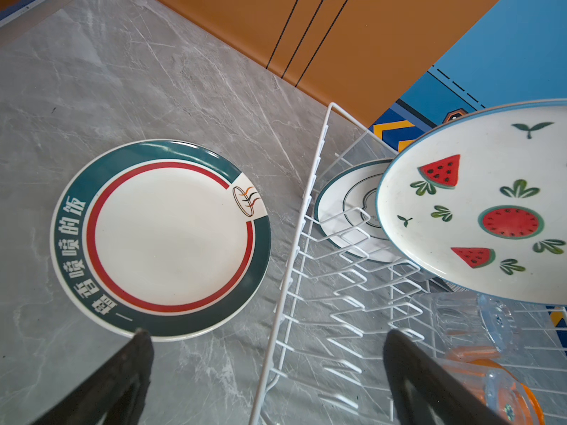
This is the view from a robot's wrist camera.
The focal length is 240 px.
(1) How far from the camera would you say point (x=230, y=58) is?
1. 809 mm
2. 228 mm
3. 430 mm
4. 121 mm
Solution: 3.
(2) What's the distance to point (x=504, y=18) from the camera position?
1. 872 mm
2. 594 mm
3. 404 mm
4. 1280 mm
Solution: 3.
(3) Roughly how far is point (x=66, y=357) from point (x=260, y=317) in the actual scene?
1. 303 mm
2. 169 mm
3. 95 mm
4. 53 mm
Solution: 2.
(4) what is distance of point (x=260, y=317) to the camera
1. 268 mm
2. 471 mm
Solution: 1.
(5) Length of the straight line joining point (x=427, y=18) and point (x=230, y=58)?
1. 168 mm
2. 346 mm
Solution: 2.
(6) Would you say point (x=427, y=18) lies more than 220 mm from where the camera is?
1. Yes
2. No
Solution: 1.
